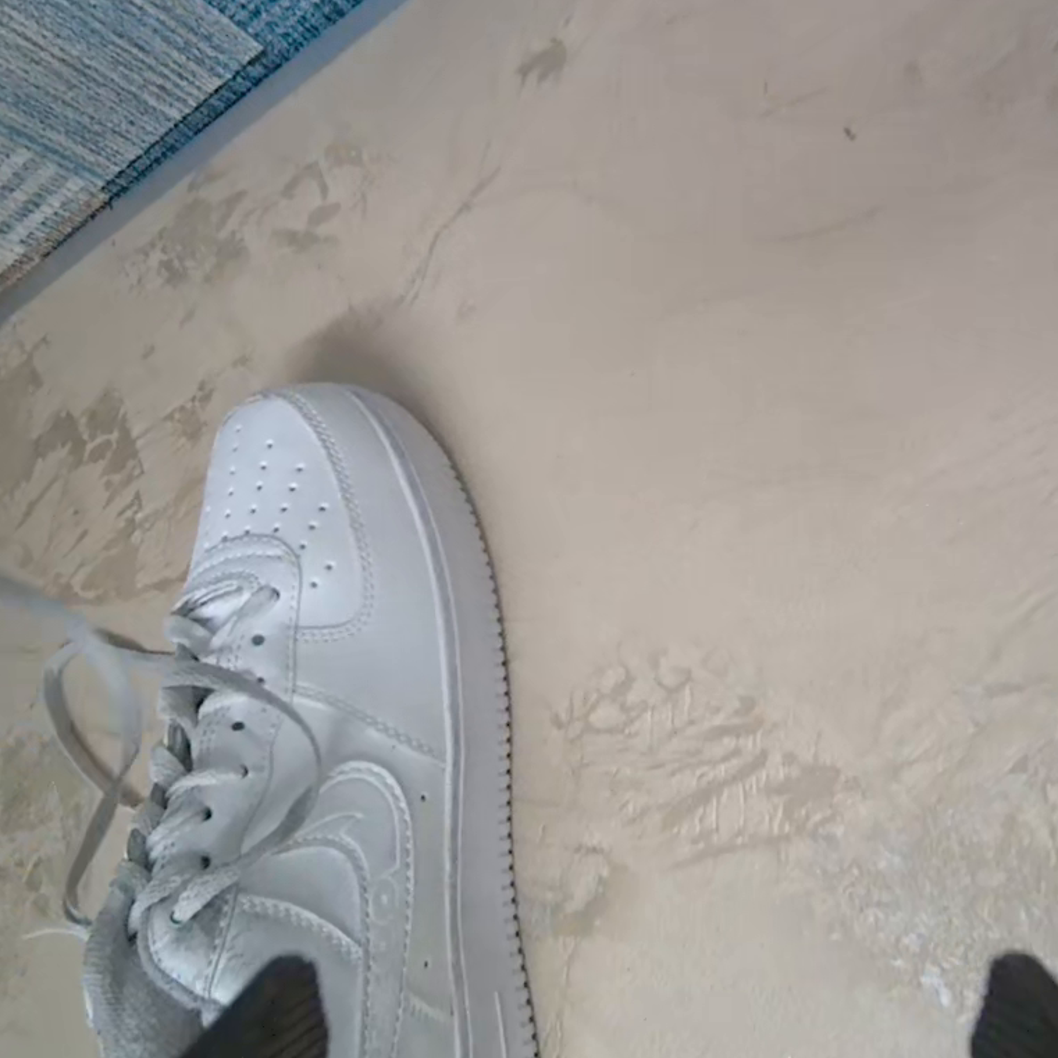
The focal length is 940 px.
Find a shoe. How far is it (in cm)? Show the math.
Pixel: (317, 841)
Edges: (115, 879), (510, 845)
Apparent span = √((510 − 115)² + (879 − 845)²) = 396 px
True span ≈ 11.3 cm
Depth = focal length × true span / apparent span = 940 × 11.3 / 396 = 26.8 cm
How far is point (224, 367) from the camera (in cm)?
42.5
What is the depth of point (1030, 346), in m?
0.262
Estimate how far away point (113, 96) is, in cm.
46.7
